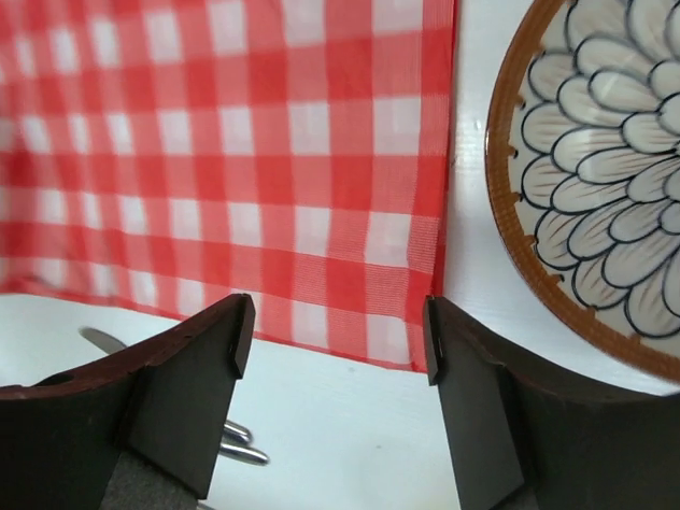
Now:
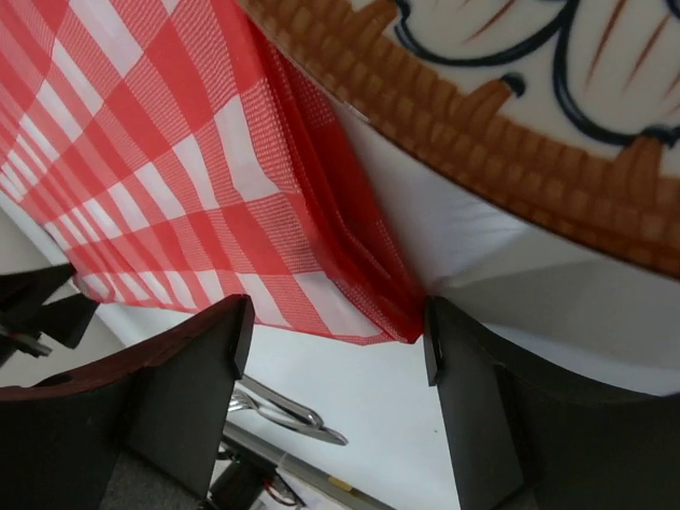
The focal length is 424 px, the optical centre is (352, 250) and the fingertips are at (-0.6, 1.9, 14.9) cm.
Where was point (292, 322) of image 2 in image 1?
[332, 345]
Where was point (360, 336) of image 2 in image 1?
[393, 362]
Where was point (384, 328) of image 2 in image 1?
[415, 363]
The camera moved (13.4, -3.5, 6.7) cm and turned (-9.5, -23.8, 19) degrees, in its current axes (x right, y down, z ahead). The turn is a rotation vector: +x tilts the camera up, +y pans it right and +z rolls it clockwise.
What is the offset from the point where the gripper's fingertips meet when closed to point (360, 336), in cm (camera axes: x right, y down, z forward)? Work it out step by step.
Same point in image 1: (393, 362)
Lens distortion: small
With the camera's turn undone = (393, 362) rotated by (9.5, 23.8, -19) degrees = (612, 248)
Parallax in x = 612 − 360 = 252 px
Pixels from centre = 612 − 352 = 260 px
Depth = (focal length × move right − pixels from centre × move ahead) / parallax = (424 × 13.4 − 260 × 6.7) / 252 = (5681.6 − 1742) / 252 = 3939.6 / 252 = 15.6 cm
Right of the camera = (x − centre x) × depth / focal length = (360 − 352) × 15.6 / 424 = 0.3 cm
Down from the camera = (y − centre y) × depth / focal length = (336 − 250) × 15.6 / 424 = 3.2 cm
From the fingertips = (right, down, depth) − fingertips = (0.3, 3.2, 15.6) − (-0.6, 1.9, 14.9) = (0.9, 1.3, 0.7) cm
Between the fingers? maybe
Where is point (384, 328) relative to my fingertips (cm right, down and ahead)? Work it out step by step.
Same point in image 1: (415, 363)
Lens distortion: small
With the camera's turn undone = (415, 363) rotated by (9.5, 23.8, -19) degrees = (641, 241)
Parallax in x = 641 − 384 = 257 px
Pixels from centre = 641 − 352 = 289 px
Depth = (focal length × move right − pixels from centre × move ahead) / parallax = (424 × 13.4 − 289 × 6.7) / 257 = (5681.6 − 1936.3) / 257 = 3745.3 / 257 = 14.6 cm
Right of the camera = (x − centre x) × depth / focal length = (384 − 352) × 14.6 / 424 = 1.1 cm
Down from the camera = (y − centre y) × depth / focal length = (328 − 250) × 14.6 / 424 = 2.7 cm
From the fingertips = (right, down, depth) − fingertips = (1.1, 2.7, 14.6) − (-0.6, 1.9, 14.9) = (1.7, 0.8, -0.3) cm
Between the fingers? yes
